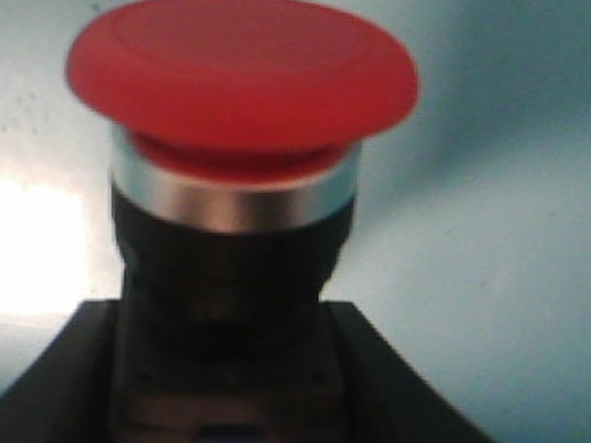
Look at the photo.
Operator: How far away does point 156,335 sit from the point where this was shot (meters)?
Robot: Its depth is about 0.095 meters.
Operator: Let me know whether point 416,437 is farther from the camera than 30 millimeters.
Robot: Yes.
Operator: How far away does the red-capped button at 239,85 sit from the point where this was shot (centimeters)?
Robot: Approximately 7.8 centimeters.
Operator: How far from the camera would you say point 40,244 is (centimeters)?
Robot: It's about 15.5 centimeters away.
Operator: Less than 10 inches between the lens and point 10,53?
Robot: Yes.
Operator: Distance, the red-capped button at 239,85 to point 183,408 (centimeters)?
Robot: ~3.8 centimeters
